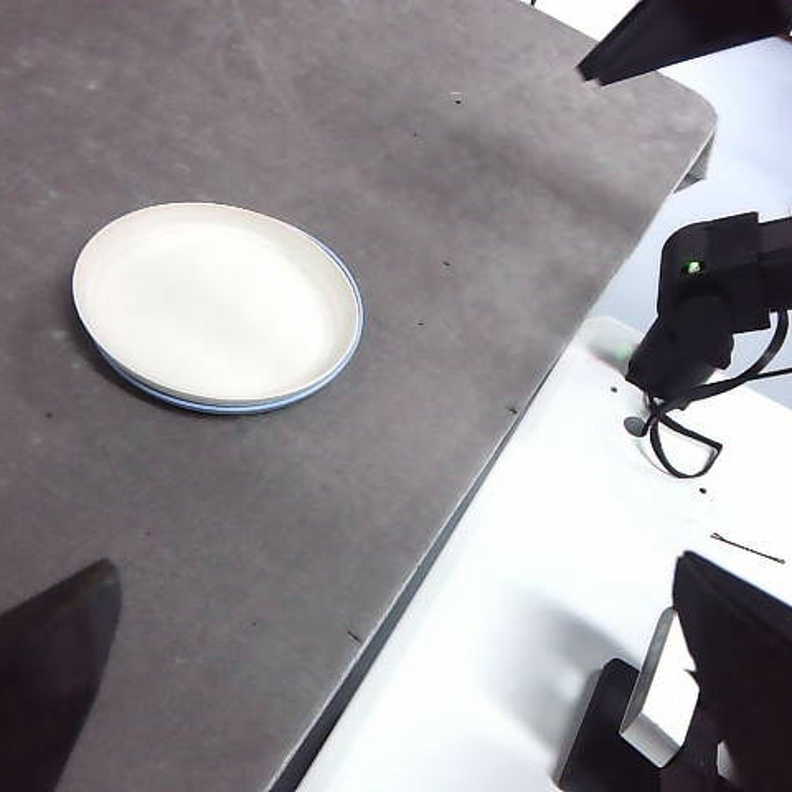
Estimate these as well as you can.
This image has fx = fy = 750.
(1) How broad is the white plate seen at (215, 297)?
Solution: 8.1 inches
(2) What distance separates the desk seen at (357, 134) from the camera?
Solution: 29.8 inches
(3) How far away from the viewer does the black arm segment seen at (784, 273) sit?
Solution: 19.9 inches
(4) What is the distance between the camera and the white plate seen at (215, 297)?
Solution: 22.6 inches
